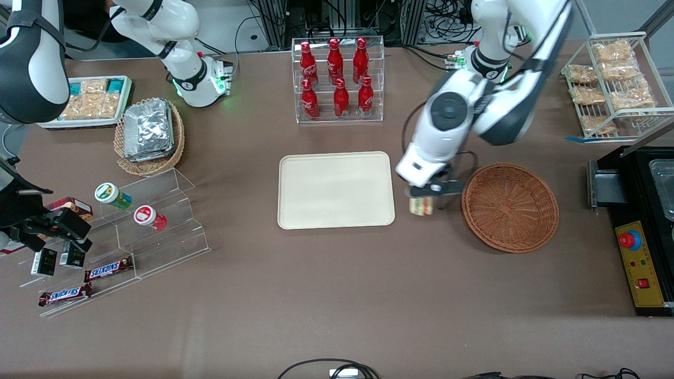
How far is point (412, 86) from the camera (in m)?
1.29
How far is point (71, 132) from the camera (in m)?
1.28
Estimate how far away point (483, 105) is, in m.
0.61
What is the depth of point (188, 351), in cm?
97.4
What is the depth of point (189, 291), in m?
1.04
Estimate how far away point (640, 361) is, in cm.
92.5
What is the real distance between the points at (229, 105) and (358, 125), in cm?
49.0
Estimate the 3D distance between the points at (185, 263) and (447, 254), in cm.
80.7
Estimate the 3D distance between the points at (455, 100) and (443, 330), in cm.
67.9
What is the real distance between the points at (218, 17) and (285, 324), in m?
2.25
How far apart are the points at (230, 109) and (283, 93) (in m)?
0.21
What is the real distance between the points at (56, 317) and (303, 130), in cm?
94.9
